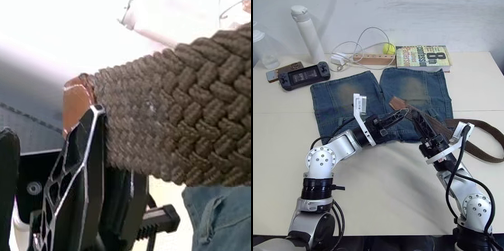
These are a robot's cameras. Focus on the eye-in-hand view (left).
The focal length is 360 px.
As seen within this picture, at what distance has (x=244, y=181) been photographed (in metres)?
0.072

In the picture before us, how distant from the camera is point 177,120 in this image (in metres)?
0.074

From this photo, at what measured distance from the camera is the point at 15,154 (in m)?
0.091

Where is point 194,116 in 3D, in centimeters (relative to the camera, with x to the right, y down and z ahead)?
(1.4, -0.2, 7.1)

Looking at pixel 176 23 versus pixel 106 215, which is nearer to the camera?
pixel 106 215

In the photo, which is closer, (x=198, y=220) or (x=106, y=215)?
(x=106, y=215)

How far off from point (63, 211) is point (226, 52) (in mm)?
84

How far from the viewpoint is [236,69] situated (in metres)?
0.064

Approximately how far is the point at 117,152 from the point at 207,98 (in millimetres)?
42

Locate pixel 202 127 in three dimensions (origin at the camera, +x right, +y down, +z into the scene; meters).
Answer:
(0.015, 0.000, 0.071)

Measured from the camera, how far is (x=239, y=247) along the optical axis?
30.5 cm

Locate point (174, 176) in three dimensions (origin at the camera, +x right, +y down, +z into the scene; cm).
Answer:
(1.1, 1.1, 7.9)

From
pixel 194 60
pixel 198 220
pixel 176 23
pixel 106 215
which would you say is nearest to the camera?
pixel 194 60

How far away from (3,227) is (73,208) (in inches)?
1.77

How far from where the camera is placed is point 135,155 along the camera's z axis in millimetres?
92

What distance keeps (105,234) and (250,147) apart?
8.4 cm

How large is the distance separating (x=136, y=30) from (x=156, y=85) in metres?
0.715

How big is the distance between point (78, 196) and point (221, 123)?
0.070m

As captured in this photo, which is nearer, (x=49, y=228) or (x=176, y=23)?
(x=49, y=228)

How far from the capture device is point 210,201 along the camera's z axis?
0.400 meters

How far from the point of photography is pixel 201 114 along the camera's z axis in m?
0.069

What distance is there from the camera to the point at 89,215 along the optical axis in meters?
0.122

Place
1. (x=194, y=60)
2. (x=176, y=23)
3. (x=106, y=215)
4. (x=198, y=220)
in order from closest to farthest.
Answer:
(x=194, y=60) → (x=106, y=215) → (x=198, y=220) → (x=176, y=23)
